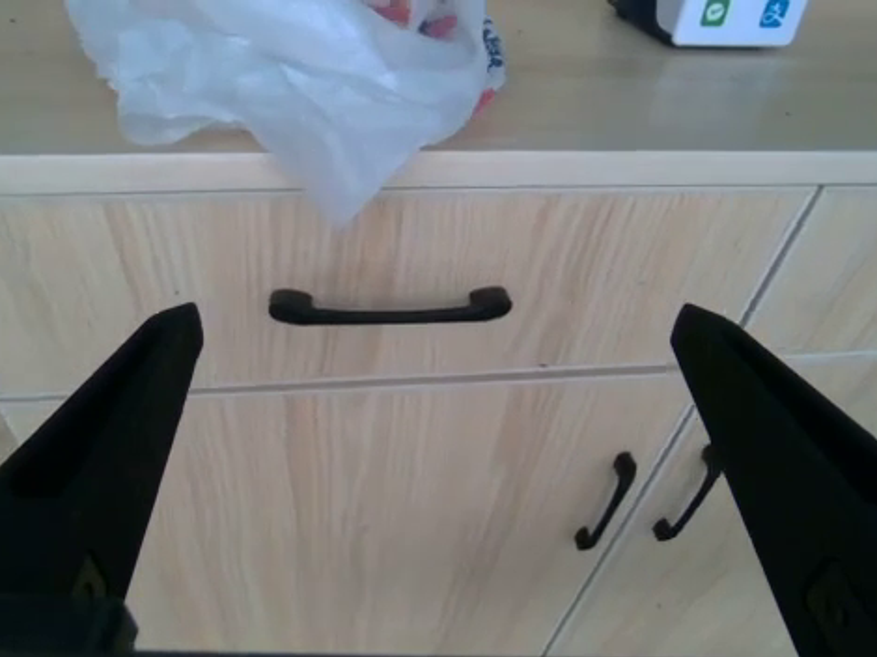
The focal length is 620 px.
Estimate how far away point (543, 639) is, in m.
0.694
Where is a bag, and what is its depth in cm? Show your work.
Position in the image: (353, 81)
Opposite edges: (118, 111), (473, 111)
Span in pixels = 473 - 118 = 355 px
Actual span ≈ 12.9 cm
Depth = focal length × actual span / span in pixels = 620 × 12.9 / 355 = 22.5 cm
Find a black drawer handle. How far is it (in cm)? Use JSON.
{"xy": [292, 305], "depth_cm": 29.5}
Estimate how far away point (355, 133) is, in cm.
20.4
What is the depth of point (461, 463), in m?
0.423
